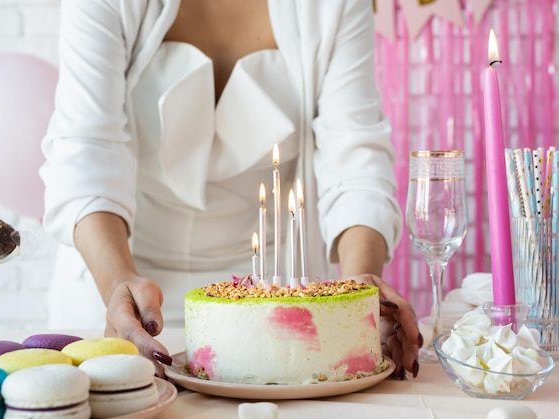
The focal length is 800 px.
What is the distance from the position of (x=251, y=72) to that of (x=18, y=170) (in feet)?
3.00

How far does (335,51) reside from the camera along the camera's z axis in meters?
1.49

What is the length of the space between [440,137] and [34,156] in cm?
168

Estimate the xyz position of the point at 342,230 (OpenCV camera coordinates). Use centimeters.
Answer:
(10, 3, 129)

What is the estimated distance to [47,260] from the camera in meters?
3.04

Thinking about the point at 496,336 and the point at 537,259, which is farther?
the point at 537,259

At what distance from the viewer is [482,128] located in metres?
3.16

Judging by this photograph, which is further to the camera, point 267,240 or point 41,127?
point 41,127

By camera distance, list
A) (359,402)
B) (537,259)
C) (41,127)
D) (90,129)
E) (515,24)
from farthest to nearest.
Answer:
1. (515,24)
2. (41,127)
3. (90,129)
4. (537,259)
5. (359,402)

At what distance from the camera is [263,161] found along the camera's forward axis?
149 centimetres

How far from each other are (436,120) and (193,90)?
1.92 m

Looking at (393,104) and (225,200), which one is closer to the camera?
(225,200)

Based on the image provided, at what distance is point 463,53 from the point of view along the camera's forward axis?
3.15m

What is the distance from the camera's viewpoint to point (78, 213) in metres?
1.23

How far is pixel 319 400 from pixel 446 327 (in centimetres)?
47

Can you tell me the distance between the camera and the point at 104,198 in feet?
4.07

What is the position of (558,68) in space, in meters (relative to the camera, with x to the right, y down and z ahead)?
(1.09, -0.55, 3.12)

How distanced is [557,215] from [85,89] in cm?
79

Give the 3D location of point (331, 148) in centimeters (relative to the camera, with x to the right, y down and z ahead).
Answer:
(9, -11, 142)

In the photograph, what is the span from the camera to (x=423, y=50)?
3148 mm

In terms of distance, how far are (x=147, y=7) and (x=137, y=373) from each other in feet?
3.04

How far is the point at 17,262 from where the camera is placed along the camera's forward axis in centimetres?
301

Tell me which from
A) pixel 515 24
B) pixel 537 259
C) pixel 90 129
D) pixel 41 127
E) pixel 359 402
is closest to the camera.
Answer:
pixel 359 402
